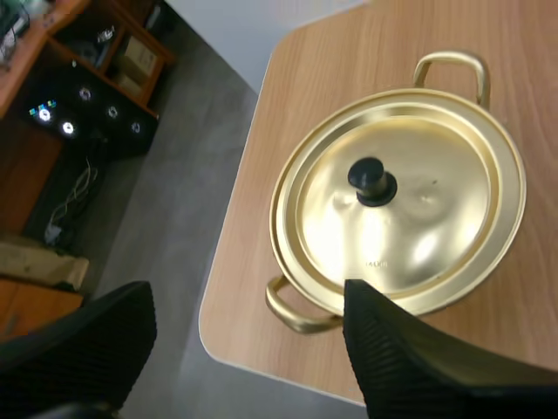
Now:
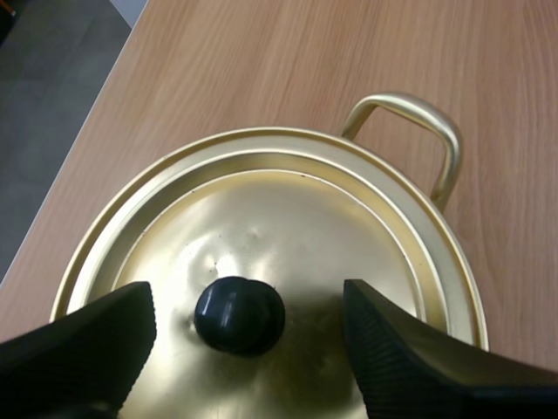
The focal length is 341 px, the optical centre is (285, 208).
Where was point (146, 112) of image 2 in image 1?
[282, 130]
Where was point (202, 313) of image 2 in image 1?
[351, 181]
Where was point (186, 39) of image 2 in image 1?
[298, 78]
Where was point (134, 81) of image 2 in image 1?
[270, 114]
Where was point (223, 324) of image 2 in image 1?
[362, 182]
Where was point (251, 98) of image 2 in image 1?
[351, 100]
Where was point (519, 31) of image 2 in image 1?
out of view
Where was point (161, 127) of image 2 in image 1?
[294, 135]
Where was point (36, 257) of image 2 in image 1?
[231, 233]
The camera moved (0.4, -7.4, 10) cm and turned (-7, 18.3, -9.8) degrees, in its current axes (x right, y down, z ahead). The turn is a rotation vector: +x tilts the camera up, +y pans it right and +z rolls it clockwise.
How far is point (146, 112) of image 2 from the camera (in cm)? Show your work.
Same point in image 1: (282, 130)
Lens distortion: small
Without the rotation = (282, 130) rotated by (7, -18.3, 9.8) degrees = (186, 70)
Shift in y = 70 - 112 = -42 px
Pixels from centre = 70 - 208 = -138 px
Depth = (focal length · move down - pixels from centre · move ahead) / shift = (341 · (-7.4) - (-138) · 10) / (-42) = (-2523.4 - (-1380)) / (-42) = -1143.4 / (-42) = 27.2 cm
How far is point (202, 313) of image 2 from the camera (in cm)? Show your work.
Same point in image 1: (351, 181)
Lens distortion: small
Without the rotation = (351, 181) rotated by (7, -18.3, 9.8) degrees = (249, 141)
Shift in y = 141 - 313 = -172 px
Pixels from centre = 141 - 208 = -67 px
Depth = (focal length · move down - pixels from centre · move ahead) / shift = (341 · (-7.4) - (-67) · 10) / (-172) = (-2523.4 - (-670)) / (-172) = -1853.4 / (-172) = 10.8 cm
